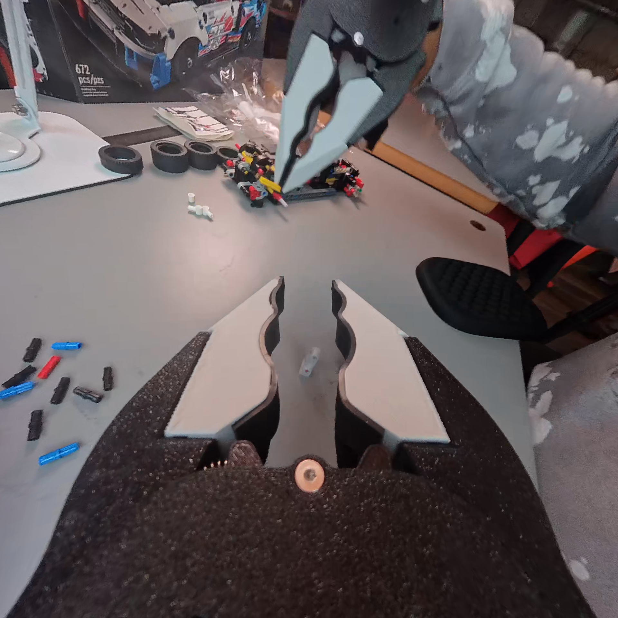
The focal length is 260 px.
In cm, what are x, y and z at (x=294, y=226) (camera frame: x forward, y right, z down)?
(35.0, -2.0, -11.2)

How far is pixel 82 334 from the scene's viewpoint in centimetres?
18.9

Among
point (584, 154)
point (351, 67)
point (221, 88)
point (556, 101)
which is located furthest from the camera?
point (221, 88)

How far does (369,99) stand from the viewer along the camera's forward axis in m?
0.190

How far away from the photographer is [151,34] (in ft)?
1.295

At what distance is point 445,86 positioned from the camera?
0.792ft

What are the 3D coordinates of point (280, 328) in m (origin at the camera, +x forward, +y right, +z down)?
(0.243, -0.027, 0.018)

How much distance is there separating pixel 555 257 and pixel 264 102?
981mm

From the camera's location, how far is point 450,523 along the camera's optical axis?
0.149 ft

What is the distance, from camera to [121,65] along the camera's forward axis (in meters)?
0.391

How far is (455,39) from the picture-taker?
218mm

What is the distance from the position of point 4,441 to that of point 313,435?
0.589ft

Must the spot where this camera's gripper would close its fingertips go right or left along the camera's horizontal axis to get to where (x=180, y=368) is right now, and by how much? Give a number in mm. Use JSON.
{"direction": "left", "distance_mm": 40}

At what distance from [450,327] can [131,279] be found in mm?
343

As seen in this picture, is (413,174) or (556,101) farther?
(413,174)

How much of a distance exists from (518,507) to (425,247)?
424 millimetres

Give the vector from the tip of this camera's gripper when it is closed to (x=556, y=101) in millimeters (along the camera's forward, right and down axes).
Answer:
(94, 235, -183)

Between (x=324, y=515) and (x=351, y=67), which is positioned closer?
(x=324, y=515)

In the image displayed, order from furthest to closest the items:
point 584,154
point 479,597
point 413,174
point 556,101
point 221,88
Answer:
point 413,174 > point 221,88 > point 584,154 > point 556,101 > point 479,597

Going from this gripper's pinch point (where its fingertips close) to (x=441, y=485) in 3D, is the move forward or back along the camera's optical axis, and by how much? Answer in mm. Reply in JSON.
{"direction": "back", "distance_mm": 99}

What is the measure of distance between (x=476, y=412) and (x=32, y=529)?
0.673 ft

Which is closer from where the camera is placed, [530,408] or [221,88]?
[530,408]

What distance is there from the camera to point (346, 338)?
0.101m

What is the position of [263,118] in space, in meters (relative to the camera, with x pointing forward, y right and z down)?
(0.479, -0.084, -0.352)

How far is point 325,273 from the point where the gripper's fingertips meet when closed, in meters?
0.162

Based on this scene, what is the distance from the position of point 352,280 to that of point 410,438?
0.870ft

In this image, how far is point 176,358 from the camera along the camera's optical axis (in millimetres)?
85
